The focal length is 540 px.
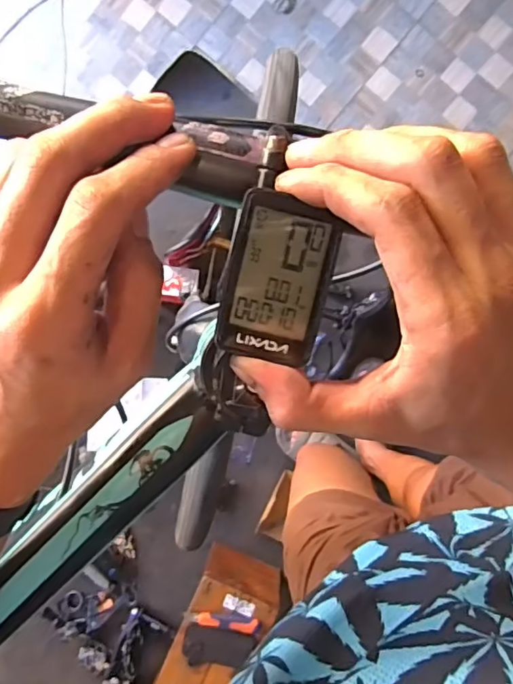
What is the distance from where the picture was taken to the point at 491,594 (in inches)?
15.04

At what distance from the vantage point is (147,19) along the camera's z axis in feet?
4.651

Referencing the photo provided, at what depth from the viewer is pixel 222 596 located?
4.131ft

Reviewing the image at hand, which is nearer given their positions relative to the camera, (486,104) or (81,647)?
(486,104)

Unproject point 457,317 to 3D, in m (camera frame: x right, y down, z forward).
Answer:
(0.067, -0.008, 0.181)

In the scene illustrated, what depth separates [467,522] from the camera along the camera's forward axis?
21.63 inches

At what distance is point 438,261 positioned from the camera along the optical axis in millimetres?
181

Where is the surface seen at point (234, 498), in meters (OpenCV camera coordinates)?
(-0.060, 0.425, 1.467)

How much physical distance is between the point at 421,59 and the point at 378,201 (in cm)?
141.4

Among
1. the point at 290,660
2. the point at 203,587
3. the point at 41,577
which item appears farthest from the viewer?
the point at 203,587

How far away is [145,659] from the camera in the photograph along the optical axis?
1484 mm

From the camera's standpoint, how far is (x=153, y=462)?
0.951 feet

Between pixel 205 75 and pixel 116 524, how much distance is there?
1.380 m

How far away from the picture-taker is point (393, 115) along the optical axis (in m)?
1.397

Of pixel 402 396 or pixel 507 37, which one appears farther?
pixel 507 37

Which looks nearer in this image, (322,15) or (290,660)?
(290,660)

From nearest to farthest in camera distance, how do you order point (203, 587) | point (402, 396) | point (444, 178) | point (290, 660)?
point (444, 178) < point (402, 396) < point (290, 660) < point (203, 587)

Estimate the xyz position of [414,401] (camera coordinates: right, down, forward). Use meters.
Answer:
(0.061, 0.023, 0.208)

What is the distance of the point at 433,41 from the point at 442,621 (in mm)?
1422

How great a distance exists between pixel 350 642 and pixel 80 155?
37.7 cm

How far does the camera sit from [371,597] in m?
0.428

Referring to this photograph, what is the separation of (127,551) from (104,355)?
1.457 metres

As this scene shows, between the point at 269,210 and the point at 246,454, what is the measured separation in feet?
4.158
